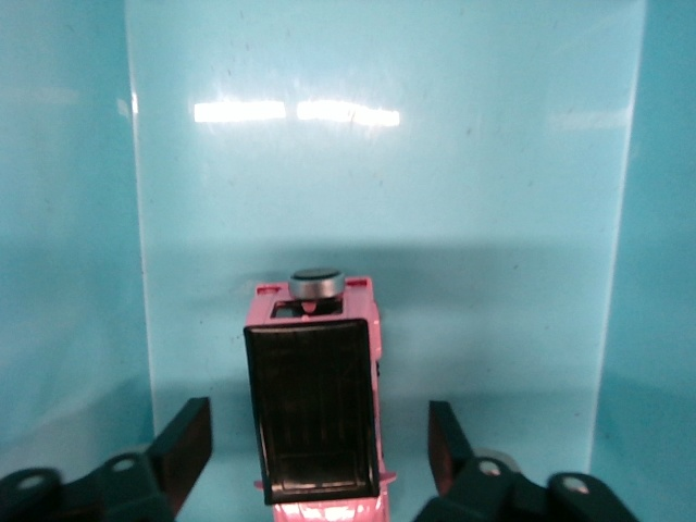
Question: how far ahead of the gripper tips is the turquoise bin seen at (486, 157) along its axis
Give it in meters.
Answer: 0.038 meters.

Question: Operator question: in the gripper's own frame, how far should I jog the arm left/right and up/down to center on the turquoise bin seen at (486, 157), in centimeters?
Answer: Right by 7.3 centimeters, up by 10.4 centimeters.

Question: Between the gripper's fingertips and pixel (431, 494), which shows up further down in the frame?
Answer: Pixel (431, 494).

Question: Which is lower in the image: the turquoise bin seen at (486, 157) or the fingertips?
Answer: The fingertips.

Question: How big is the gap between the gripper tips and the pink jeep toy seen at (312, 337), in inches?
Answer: 1.6 inches.

